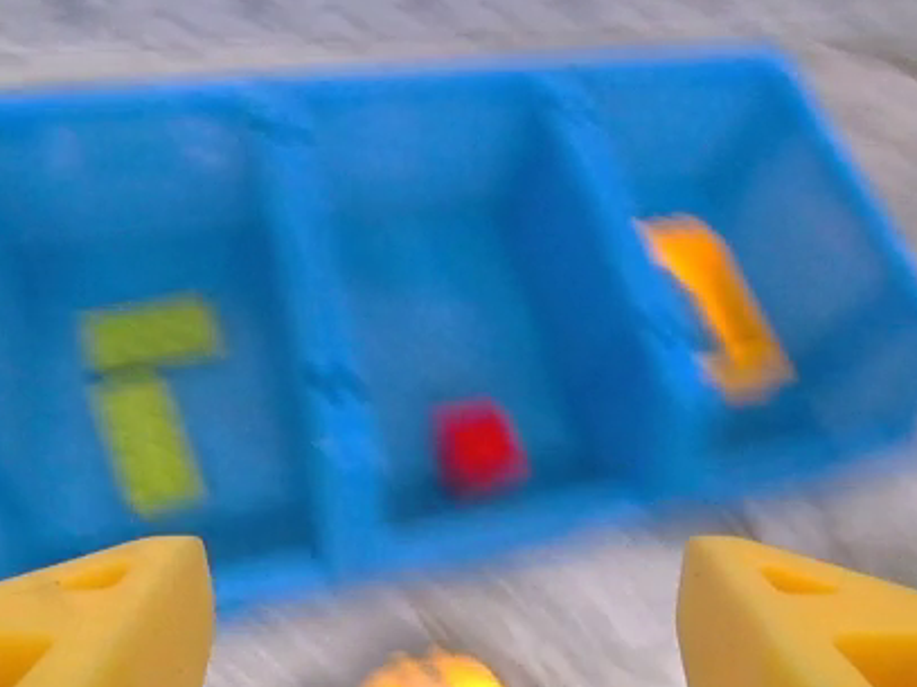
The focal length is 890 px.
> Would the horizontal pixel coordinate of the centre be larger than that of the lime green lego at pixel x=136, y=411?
Yes
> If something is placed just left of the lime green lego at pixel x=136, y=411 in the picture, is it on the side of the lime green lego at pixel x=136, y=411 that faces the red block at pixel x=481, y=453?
No
